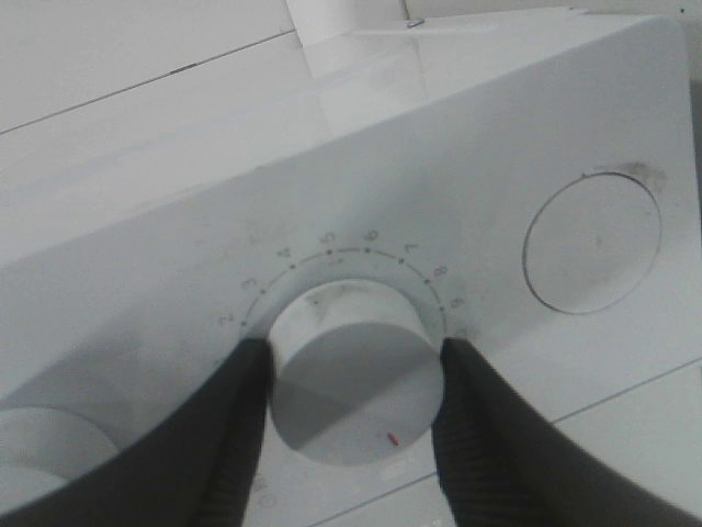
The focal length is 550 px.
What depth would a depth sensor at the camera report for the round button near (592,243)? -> 125 millimeters.
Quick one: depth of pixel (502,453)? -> 80 millimeters.
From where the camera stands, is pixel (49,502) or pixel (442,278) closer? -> Pixel (49,502).
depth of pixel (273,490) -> 133 millimeters.
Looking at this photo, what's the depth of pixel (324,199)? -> 108 millimeters.
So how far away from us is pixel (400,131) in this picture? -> 106 millimeters.
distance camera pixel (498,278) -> 122 millimeters.
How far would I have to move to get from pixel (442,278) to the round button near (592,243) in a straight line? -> 37 millimeters.
